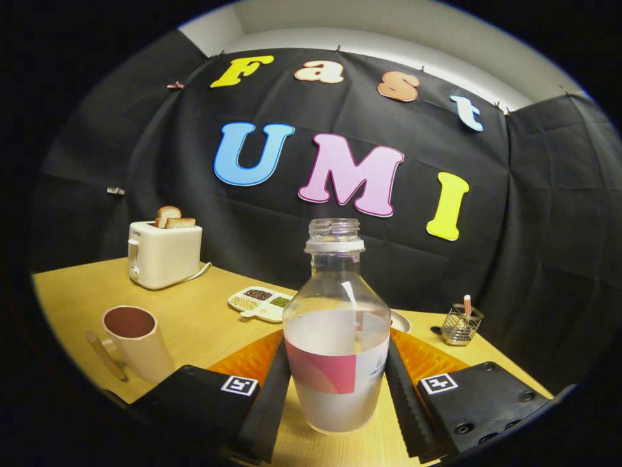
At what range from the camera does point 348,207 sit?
2.359 feet

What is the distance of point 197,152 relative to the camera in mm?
781

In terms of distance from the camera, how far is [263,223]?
2.469 feet

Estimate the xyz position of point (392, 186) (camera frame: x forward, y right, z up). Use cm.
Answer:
(70.4, 28.8, 19.7)

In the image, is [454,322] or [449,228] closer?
[454,322]

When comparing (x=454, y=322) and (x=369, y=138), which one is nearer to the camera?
(x=454, y=322)

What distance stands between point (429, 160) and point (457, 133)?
10.50 inches

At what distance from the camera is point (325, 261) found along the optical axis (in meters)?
0.11

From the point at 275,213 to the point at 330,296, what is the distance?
67.1 cm

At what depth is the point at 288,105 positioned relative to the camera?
0.74 m

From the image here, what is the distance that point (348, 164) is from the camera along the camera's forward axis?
716 millimetres

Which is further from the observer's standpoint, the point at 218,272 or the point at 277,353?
the point at 218,272

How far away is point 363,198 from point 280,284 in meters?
0.46

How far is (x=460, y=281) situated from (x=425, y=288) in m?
0.17

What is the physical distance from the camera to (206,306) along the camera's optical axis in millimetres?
407

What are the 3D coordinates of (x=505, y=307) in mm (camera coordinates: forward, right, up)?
(519, 750, -334)

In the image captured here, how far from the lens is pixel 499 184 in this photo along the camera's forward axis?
2.158 feet

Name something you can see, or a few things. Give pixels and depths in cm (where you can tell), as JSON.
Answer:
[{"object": "toaster", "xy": [165, 254], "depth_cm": 42.8}, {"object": "cup", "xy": [135, 340]}, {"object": "table", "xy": [199, 323], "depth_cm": 33.0}, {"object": "bottle", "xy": [337, 337], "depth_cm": 9.0}, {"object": "small wire holder", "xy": [461, 323]}]
